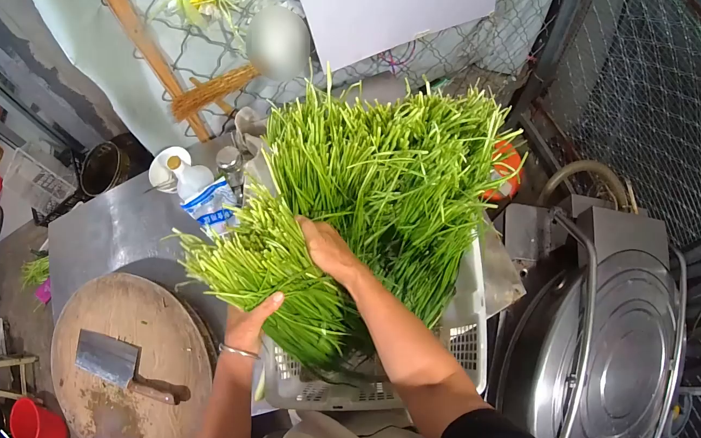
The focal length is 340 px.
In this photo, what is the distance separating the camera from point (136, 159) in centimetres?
161.4

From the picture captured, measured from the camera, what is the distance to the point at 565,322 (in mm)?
559

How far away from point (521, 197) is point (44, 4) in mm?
1889

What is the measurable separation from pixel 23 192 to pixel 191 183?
161.3cm

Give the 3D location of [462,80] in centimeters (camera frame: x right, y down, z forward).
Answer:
(50.4, -57.0, 129.2)

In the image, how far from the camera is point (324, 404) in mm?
462

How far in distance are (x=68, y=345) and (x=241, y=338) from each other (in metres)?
0.52

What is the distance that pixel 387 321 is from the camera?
0.42 metres

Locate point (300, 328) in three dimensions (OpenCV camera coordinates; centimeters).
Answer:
(-7.2, 16.8, 49.3)

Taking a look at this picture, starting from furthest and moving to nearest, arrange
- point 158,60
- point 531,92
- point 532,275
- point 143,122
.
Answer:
point 531,92
point 532,275
point 143,122
point 158,60

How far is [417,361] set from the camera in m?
0.38

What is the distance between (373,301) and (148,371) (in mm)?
489

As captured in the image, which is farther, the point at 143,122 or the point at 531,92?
the point at 531,92

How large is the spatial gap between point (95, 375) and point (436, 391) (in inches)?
26.99

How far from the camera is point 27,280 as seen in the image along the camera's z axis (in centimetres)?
109.9

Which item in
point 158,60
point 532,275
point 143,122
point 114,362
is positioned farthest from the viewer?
point 532,275

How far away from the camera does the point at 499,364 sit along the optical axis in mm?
719

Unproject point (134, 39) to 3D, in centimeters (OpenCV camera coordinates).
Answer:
(-45.4, -39.4, 53.8)

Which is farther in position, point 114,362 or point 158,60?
point 158,60

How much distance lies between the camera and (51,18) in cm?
33.2

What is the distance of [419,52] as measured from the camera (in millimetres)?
970

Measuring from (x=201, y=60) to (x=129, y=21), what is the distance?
0.755 feet
